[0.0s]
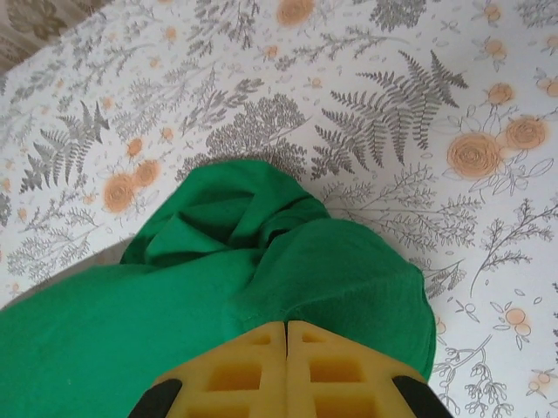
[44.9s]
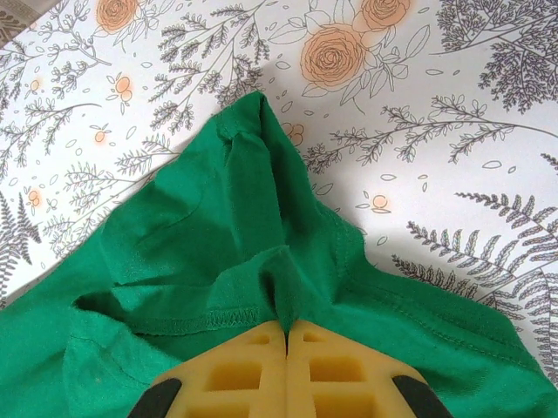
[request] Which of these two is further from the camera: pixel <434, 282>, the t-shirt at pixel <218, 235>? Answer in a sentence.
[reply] Seen from the camera, of pixel <434, 282> and the t-shirt at pixel <218, 235> the further one is the t-shirt at pixel <218, 235>.
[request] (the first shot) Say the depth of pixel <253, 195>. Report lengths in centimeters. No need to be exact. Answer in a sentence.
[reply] Seen from the camera, pixel <253, 195> lies at a depth of 31 cm.
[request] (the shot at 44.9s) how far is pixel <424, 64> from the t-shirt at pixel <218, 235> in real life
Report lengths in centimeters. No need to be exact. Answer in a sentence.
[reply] Taking depth into account, the t-shirt at pixel <218, 235> and pixel <424, 64> are 15 cm apart.
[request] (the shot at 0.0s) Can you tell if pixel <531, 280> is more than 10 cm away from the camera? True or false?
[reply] True
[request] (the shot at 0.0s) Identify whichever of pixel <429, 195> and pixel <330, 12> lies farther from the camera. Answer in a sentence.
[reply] Comparing pixel <429, 195> with pixel <330, 12>, the object at greater depth is pixel <330, 12>.
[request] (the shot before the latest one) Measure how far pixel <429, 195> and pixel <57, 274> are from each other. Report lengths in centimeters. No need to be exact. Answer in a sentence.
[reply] Taking depth into account, pixel <429, 195> and pixel <57, 274> are 41 cm apart.
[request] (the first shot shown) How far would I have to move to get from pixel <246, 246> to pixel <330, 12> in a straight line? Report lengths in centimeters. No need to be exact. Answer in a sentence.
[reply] From pixel <246, 246> to pixel <330, 12> it is 25 cm.
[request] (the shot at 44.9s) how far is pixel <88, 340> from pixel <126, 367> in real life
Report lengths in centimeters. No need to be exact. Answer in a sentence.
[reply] From pixel <126, 367> to pixel <88, 340> it is 4 cm.
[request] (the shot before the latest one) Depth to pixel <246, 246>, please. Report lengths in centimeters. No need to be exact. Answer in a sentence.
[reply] From where the picture was taken, pixel <246, 246> is about 30 cm away.
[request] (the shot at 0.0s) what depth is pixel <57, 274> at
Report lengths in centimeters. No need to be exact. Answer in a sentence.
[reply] The distance between the lens and pixel <57, 274> is 40 cm.
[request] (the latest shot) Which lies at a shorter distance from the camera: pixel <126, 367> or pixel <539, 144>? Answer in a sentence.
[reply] The nearer to the camera, of pixel <126, 367> and pixel <539, 144>, is pixel <539, 144>.
